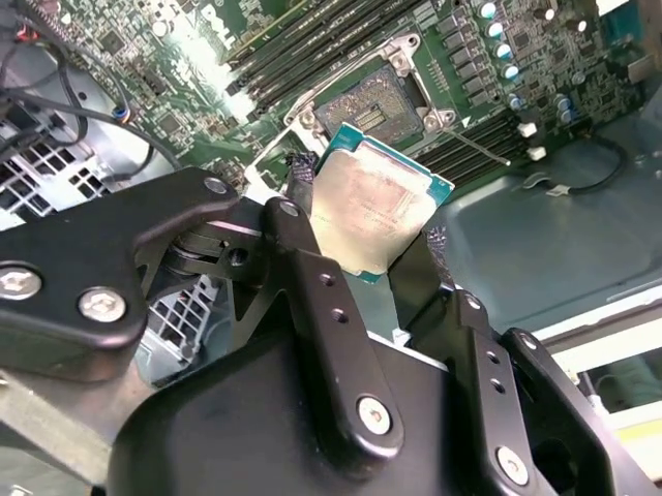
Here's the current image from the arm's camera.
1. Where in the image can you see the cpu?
(382, 197)
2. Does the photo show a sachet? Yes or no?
No
